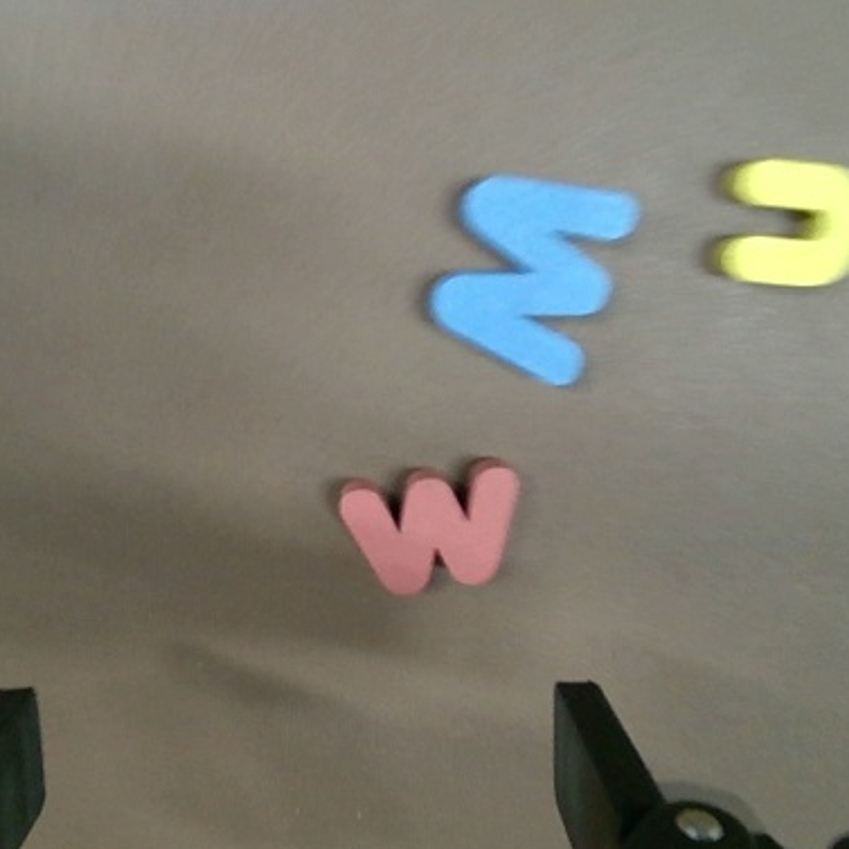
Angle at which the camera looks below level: 76°
